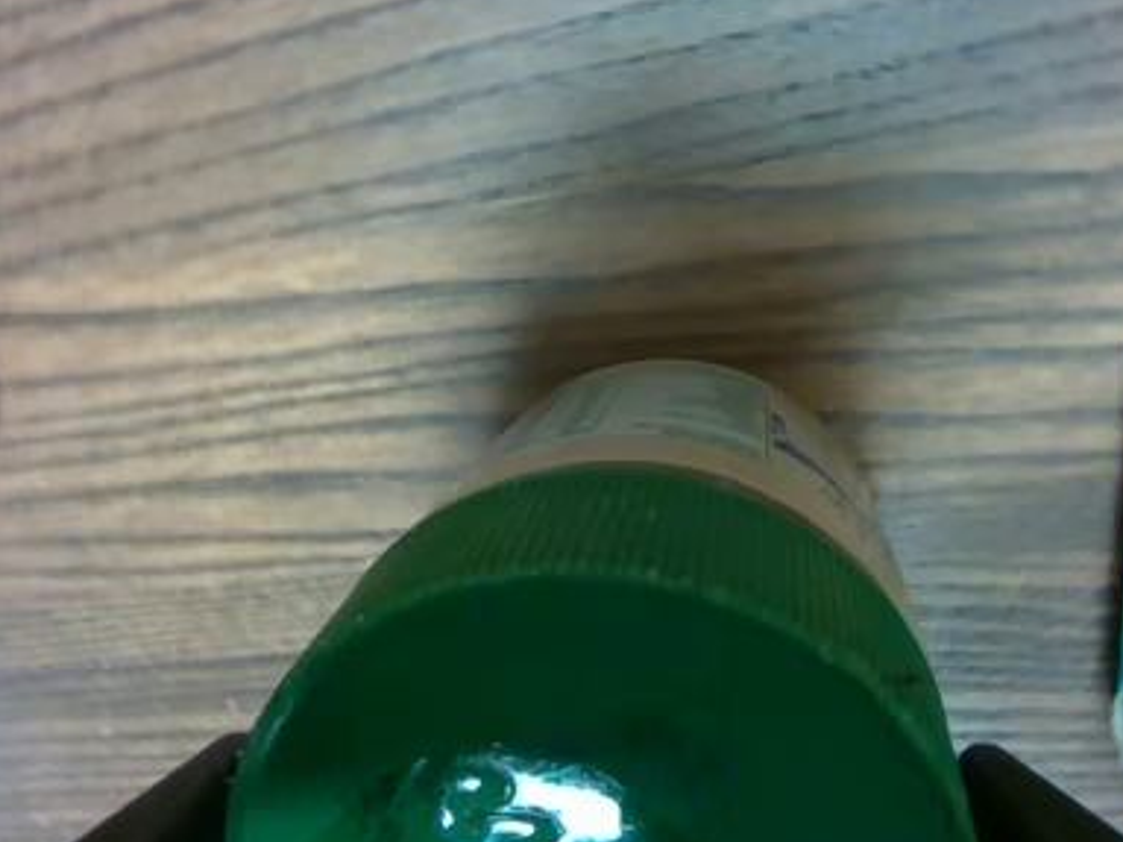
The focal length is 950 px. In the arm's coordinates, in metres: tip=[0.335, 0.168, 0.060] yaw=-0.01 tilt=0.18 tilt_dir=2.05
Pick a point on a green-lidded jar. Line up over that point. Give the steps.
Green-lidded jar: pixel (602, 767)
Where the gripper would land: (634, 791)
Gap right in the picture ≈ 0.000 m
Gap up in the picture ≈ 0.018 m
Picture right, in the arm's axes = (cos(yaw), sin(yaw)) = (cos(-0.01), sin(-0.01)) = (1.000, -0.010)
Picture up, in the arm's axes = (-sin(yaw), cos(yaw)) = (0.010, 1.000)
Move = gap right × picture right + gap up × picture up = 0.000 × (1.000, -0.010) + 0.018 × (0.010, 1.000) = (0.000, 0.018) m
New position = tip + move = (0.335, 0.168) + (0.000, 0.018) = (0.335, 0.186) m
Distance to move = √(0.000² + 0.018²) = 0.018 m
Lined up to begin with (within 0.02 m)? 0.018 < 0.02, so yes
